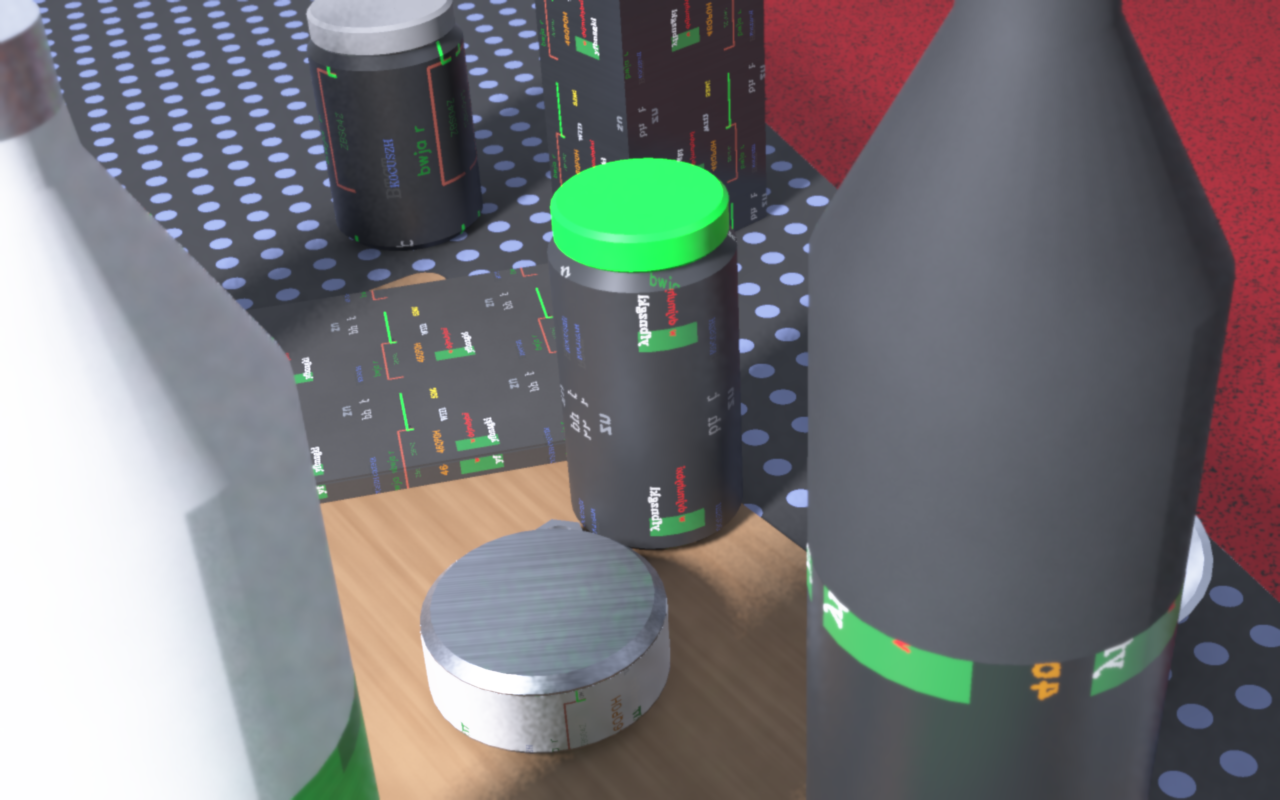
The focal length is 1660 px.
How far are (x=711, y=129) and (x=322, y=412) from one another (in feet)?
0.794

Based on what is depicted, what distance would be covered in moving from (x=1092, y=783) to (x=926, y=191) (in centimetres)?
15.2

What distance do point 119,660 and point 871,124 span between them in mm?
2473

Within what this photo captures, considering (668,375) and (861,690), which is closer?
(861,690)

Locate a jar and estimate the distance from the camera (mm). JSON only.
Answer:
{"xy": [648, 351], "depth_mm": 585}

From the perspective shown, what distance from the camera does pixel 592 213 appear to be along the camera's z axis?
57.9 cm

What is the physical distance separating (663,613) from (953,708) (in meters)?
0.205

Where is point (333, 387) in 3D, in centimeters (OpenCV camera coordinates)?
(-13.5, -0.6, 73.3)

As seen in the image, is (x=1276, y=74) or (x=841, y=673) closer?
(x=841, y=673)

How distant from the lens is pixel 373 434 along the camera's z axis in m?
0.701

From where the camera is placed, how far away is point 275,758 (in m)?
0.329

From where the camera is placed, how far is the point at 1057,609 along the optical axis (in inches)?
13.76

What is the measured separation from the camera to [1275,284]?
219.5 cm

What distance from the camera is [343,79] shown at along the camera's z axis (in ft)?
2.642

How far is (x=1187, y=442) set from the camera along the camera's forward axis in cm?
34.1

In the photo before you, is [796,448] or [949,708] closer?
[949,708]

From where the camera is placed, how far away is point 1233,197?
94.61 inches

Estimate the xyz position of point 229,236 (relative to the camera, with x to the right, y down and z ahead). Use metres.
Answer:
(-0.219, -0.087, 0.885)
